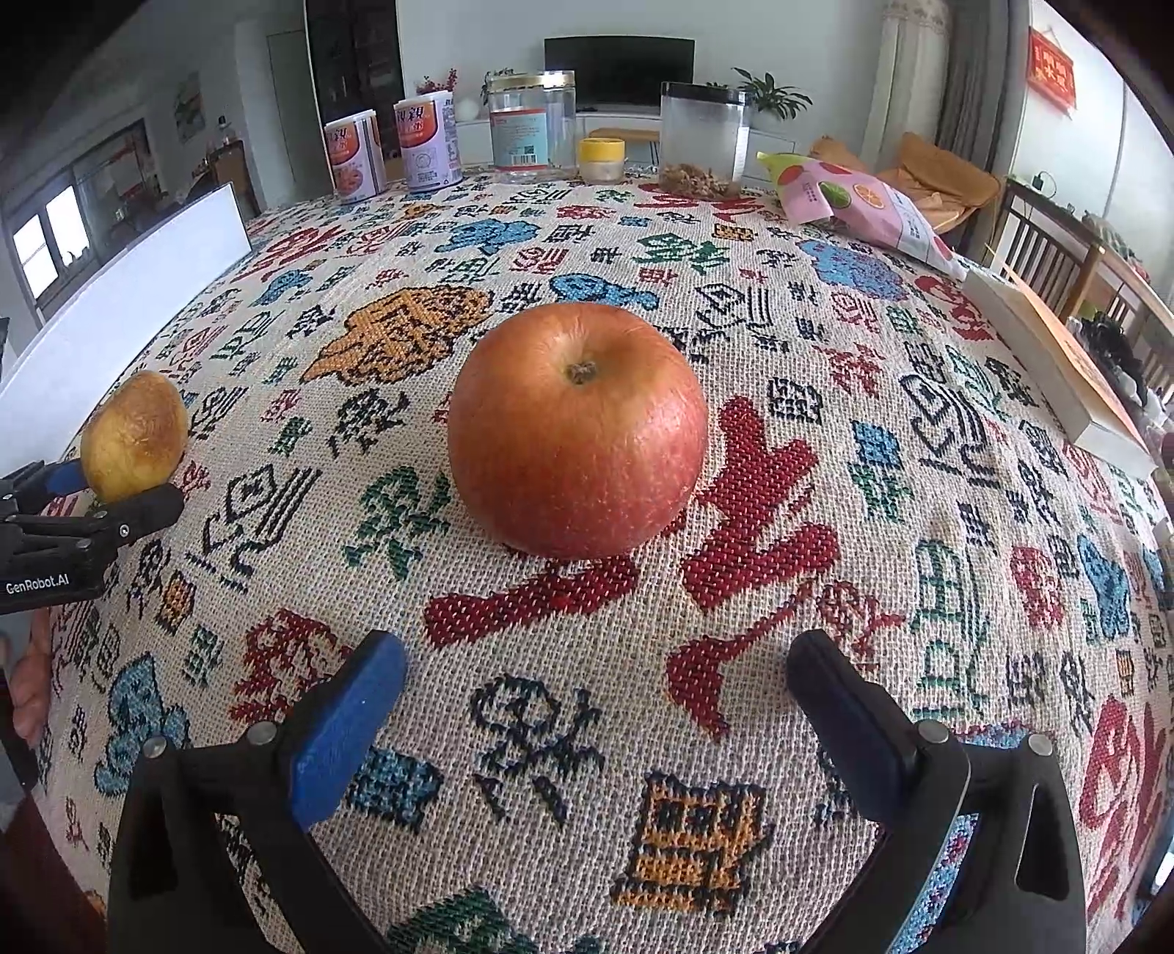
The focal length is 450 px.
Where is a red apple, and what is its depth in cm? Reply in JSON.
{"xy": [577, 415], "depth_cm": 9.2}
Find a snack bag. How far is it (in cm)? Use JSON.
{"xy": [813, 190], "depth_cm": 27.4}
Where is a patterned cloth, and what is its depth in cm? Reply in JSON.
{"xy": [596, 763], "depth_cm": 9.4}
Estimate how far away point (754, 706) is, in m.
0.10
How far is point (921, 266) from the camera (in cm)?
29.2
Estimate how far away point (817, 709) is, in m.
0.09
